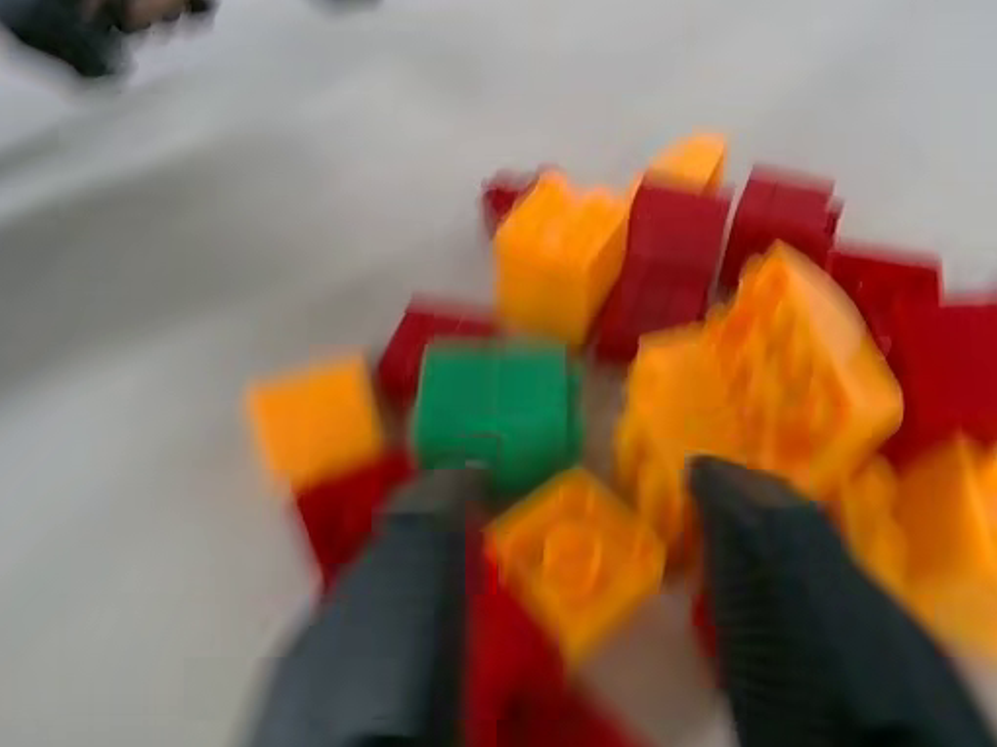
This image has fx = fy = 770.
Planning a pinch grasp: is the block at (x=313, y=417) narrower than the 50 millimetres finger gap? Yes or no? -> Yes.
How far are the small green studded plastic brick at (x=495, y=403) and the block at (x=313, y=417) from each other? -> 43 millimetres.
